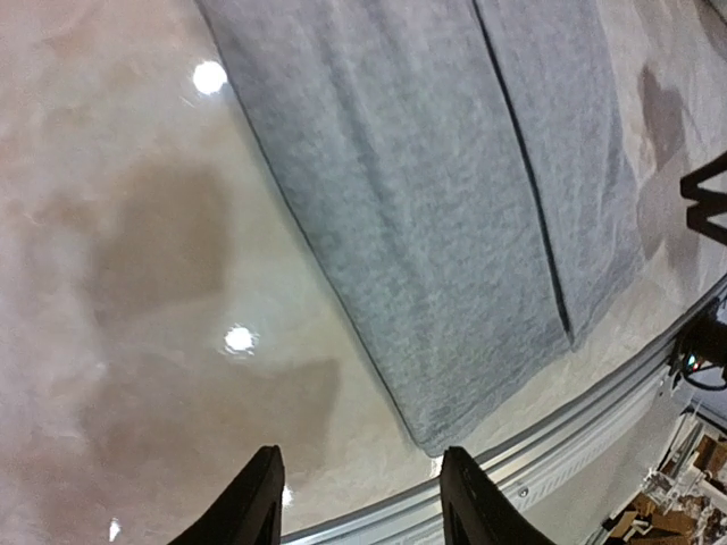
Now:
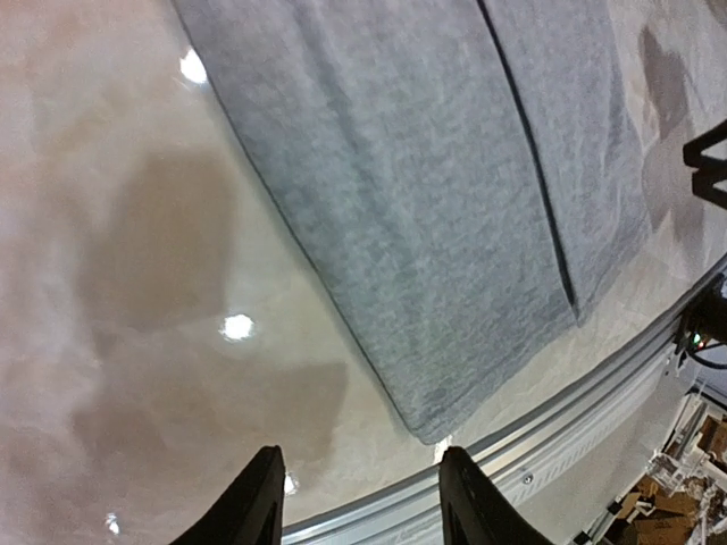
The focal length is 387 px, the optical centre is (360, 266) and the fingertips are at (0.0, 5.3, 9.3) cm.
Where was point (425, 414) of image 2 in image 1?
[431, 430]
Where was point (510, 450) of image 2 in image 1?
[507, 464]
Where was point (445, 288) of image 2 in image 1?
[453, 319]
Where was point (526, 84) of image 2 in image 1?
[532, 135]
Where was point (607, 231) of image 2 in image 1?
[602, 264]
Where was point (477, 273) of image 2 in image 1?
[482, 305]
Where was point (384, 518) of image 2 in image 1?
[388, 526]
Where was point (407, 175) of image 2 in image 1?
[423, 220]
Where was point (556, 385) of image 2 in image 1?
[551, 404]
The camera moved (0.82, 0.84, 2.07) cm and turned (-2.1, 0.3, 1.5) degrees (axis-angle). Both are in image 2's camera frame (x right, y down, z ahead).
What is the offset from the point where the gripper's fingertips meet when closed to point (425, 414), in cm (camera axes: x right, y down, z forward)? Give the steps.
In image 1: (431, 430)
Lens distortion: small
With the camera's turn undone = (431, 430) rotated by (2.1, -0.3, -1.5) degrees = (432, 412)
Shift in x = 432 - 425 = 7 px, too small to triangulate
Depth ≈ 19.2 cm
Right of the camera ≈ 3.4 cm
Down from the camera ≈ 7.8 cm
Offset = (right, down, depth) - fingertips = (3.4, 7.8, 19.2) - (0.0, 5.3, 9.3) = (3.4, 2.5, 9.9) cm
Between the fingers? no
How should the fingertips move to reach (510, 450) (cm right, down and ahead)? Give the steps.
In image 1: (507, 464)
Lens distortion: too large to triangulate
Depth ≈ 25.1 cm
Right of the camera ≈ 11.2 cm
Down from the camera ≈ 13.6 cm
Offset = (right, down, depth) - fingertips = (11.2, 13.6, 25.1) - (0.0, 5.3, 9.3) = (11.2, 8.3, 15.8) cm
Between the fingers? no
